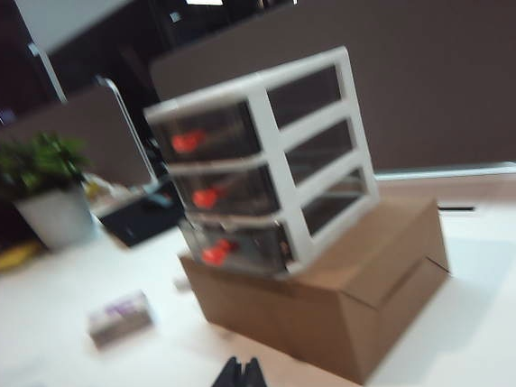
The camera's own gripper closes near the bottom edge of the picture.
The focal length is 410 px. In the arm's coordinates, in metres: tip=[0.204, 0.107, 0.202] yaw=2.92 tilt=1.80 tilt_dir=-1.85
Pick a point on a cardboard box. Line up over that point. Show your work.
Cardboard box: at (336, 316)
Going straight down, the gripper lands: below the image
Offset right in the image ≈ 0.019 m
Offset up in the image ≈ 0.204 m
Image right, in the arm's axes = (cos(yaw), sin(yaw)) = (cos(2.92), sin(2.92)) = (-0.976, 0.220)
Image up, in the arm's axes = (-sin(yaw), cos(yaw)) = (-0.220, -0.976)
Move = offset right · image right + offset up · image up = 0.019 · (-0.976, 0.220) + 0.204 · (-0.220, -0.976) = (-0.063, -0.195) m
New position = tip + move = (0.204, 0.107) + (-0.063, -0.195) = (0.141, -0.088) m
Length of the move = √((-0.063)² + (-0.195)²) = 0.205 m
Lined up before the move (within 0.02 m)? 0.205 ≥ 0.02, so no
